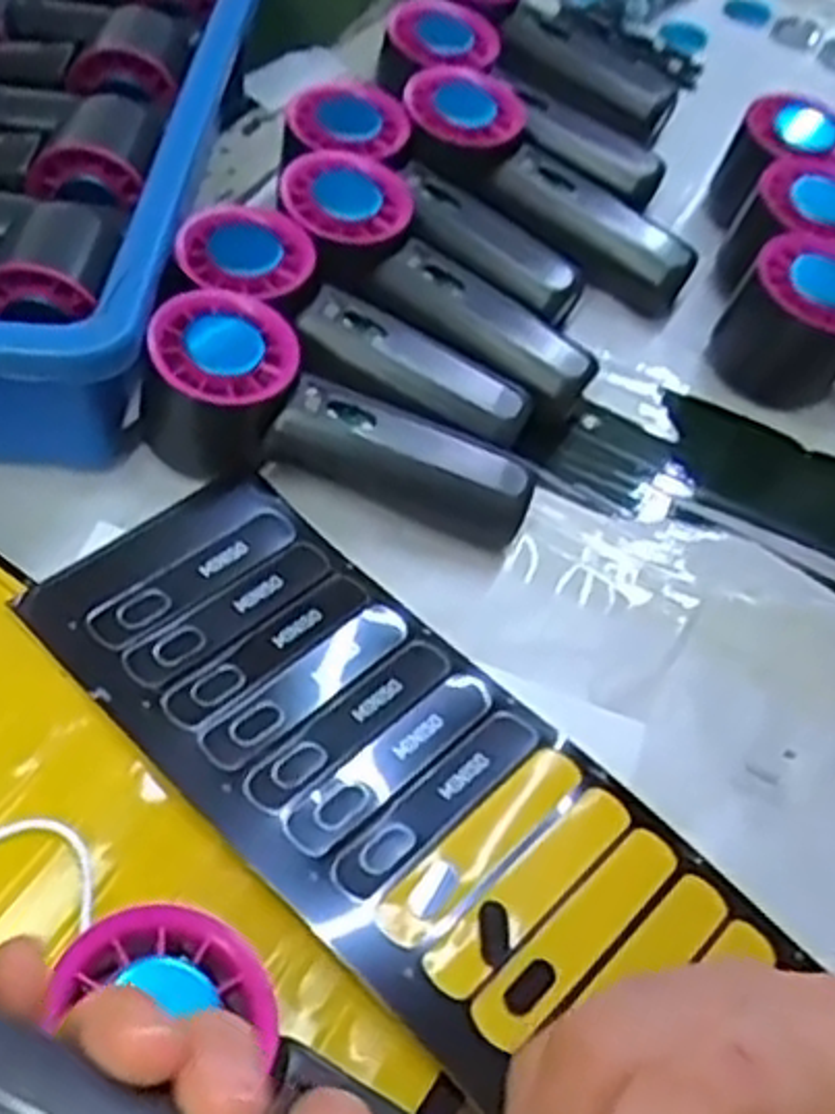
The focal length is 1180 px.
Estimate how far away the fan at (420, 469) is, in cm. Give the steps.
Endpoints: (144, 382), (530, 474)
True size ~ 15.4 cm
Size in the image = sqrt((530 - 144)**2 + (474 - 382)**2) = 397 px
Distance = focal length * true size / size in the image = 1180 * 15.4 / 397 = 45.8 cm
